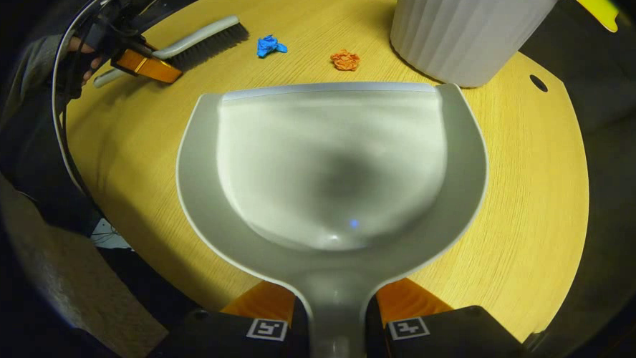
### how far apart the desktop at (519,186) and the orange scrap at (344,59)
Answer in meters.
~0.298m

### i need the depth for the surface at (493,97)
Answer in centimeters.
~24.8cm

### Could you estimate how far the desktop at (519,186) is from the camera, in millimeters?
~204mm

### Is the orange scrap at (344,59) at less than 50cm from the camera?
Yes

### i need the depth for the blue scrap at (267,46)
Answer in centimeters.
~27.9cm

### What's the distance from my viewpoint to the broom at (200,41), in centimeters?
~26.6cm

